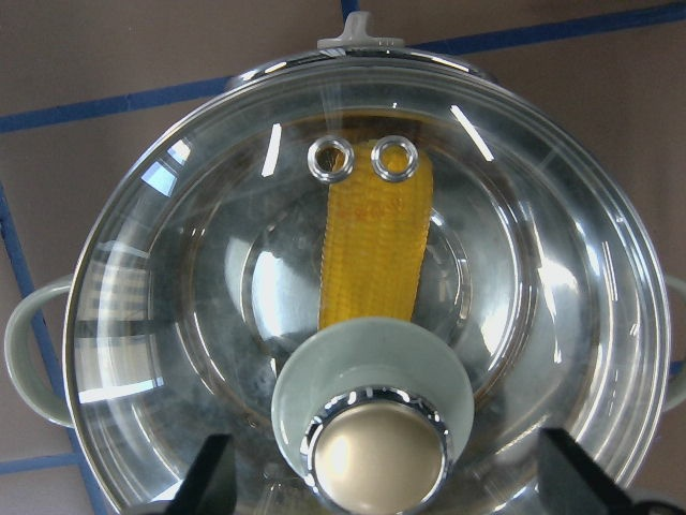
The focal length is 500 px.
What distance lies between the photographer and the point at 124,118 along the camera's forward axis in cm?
30.2

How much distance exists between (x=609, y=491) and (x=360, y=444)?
6.2 cm

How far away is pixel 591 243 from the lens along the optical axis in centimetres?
20.4

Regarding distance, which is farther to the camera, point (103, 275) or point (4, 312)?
point (4, 312)

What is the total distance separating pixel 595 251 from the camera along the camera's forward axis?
0.204 m

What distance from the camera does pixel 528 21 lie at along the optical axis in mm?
292

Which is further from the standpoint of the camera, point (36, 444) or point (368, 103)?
point (36, 444)

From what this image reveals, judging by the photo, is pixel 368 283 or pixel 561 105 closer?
pixel 368 283

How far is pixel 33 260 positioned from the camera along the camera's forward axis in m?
0.325

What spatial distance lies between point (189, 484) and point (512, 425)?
19.2 cm

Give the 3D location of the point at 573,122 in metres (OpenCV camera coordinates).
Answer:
(0.140, -0.082, 0.308)

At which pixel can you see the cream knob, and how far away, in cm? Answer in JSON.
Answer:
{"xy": [374, 460], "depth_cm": 13.9}

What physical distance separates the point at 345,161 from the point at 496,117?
6.6cm

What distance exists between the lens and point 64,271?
12.92 inches

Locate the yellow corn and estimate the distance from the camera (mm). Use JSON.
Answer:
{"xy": [374, 247], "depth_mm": 229}

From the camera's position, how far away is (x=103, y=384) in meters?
0.210

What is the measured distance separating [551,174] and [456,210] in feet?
0.251

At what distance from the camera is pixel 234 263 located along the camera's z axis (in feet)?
0.879

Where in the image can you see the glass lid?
(535, 267)

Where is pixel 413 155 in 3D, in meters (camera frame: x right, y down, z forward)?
(0.028, -0.043, 0.217)
